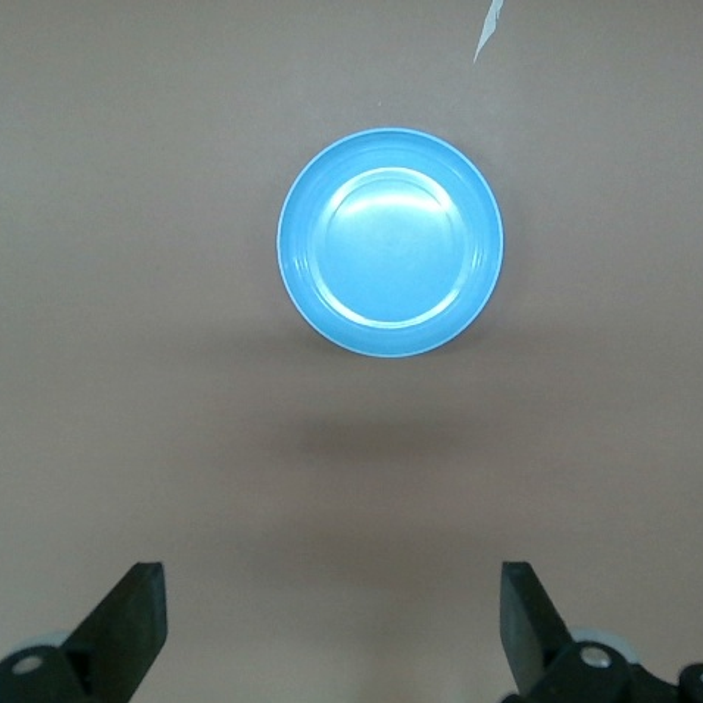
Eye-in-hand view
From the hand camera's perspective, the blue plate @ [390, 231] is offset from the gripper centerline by 14.6 cm up.
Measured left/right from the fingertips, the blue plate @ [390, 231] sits 2.7 cm right.
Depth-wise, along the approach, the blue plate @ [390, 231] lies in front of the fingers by 36.4 cm.
